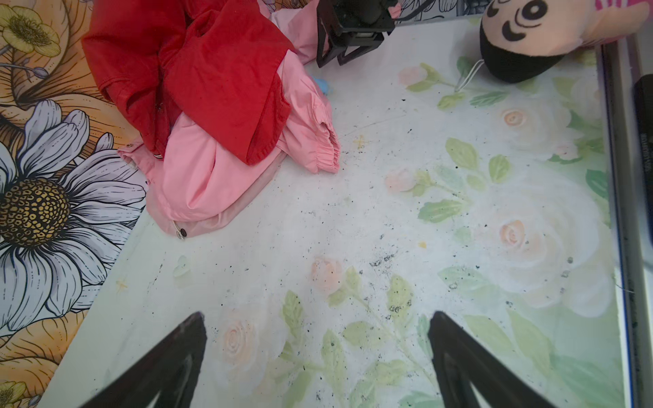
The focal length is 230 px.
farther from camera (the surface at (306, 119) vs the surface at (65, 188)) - the surface at (65, 188)
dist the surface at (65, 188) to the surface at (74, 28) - 24.9 cm
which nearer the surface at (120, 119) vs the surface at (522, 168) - the surface at (522, 168)
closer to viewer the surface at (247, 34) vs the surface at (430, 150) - the surface at (430, 150)
